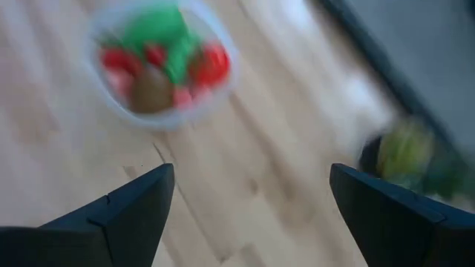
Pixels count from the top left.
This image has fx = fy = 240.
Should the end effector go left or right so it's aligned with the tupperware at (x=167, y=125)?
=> left
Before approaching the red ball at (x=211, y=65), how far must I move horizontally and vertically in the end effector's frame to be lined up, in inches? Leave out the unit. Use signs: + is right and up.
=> [-1.6, 1.2]
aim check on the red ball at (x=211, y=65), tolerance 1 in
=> No.
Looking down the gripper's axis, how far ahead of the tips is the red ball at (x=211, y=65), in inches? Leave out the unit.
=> 8.1
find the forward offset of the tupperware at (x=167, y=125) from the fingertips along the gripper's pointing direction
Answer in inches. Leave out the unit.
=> 7.8
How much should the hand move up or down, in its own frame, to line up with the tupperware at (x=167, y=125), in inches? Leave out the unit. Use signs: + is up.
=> -1.7
